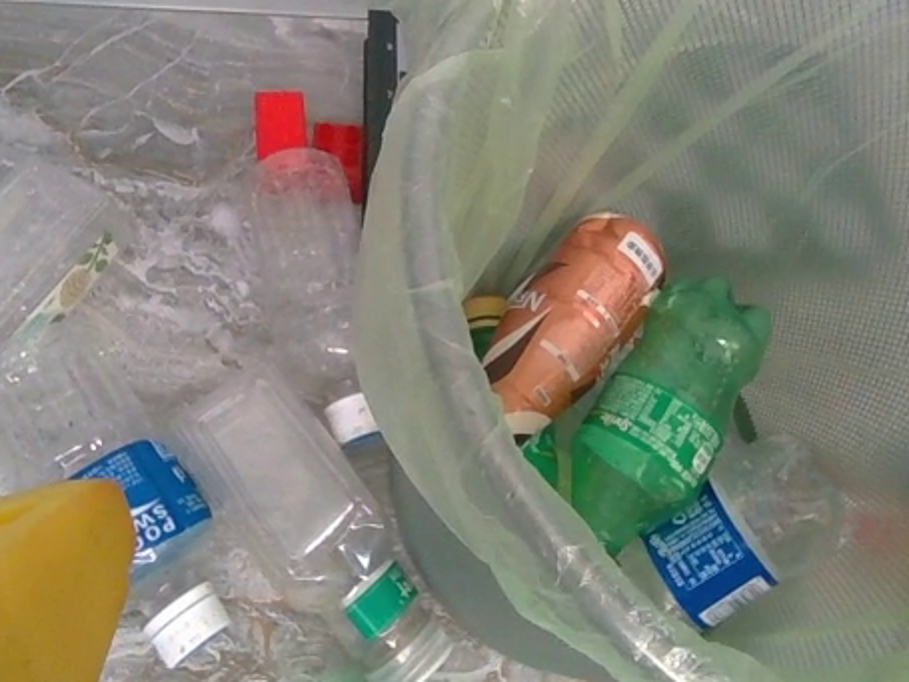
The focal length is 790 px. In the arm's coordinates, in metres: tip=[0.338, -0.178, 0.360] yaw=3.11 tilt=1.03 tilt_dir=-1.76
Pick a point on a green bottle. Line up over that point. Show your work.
Green bottle: pixel (652, 435)
Going straight down, the gripper lands at: (342, 669)
Gap right in the picture ≈ 0.120 m
Gap up in the picture ≈ 0.090 m
Picture right, in the arm's axes = (cos(yaw), sin(yaw)) = (cos(3.11), sin(3.11)) = (-1.000, 0.032)
Picture up, in the arm's axes = (-sin(yaw), cos(yaw)) = (-0.032, -1.000)
Move = gap right × picture right + gap up × picture up = 0.120 × (-1.000, 0.032) + 0.090 × (-0.032, -1.000) = (-0.123, -0.086) m
New position = tip + move = (0.338, -0.178) + (-0.123, -0.086) = (0.215, -0.264) m
Length of the move = √((-0.123)² + (-0.086)²) = 0.150 m
Lined up before moving (within 0.02 m)? 0.150 ≥ 0.02, so no
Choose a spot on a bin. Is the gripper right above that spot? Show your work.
Bin: pixel (862, 135)
Going straight down, the gripper lands at: (342, 669)
Gap right in the picture ≈ 0.183 m
Gap up in the picture ≈ 0.191 m
Picture right, in the arm's axes = (cos(yaw), sin(yaw)) = (cos(3.11), sin(3.11)) = (-1.000, 0.032)
Picture up, in the arm's axes = (-sin(yaw), cos(yaw)) = (-0.032, -1.000)
Move = gap right × picture right + gap up × picture up = 0.183 × (-1.000, 0.032) + 0.191 × (-0.032, -1.000) = (-0.189, -0.185) m
New position = tip + move = (0.338, -0.178) + (-0.189, -0.185) = (0.149, -0.363) m
Length of the move = √((-0.189)² + (-0.185)²) = 0.264 m
Lined up (within 0.02 m)? 0.264 ≥ 0.02, so no
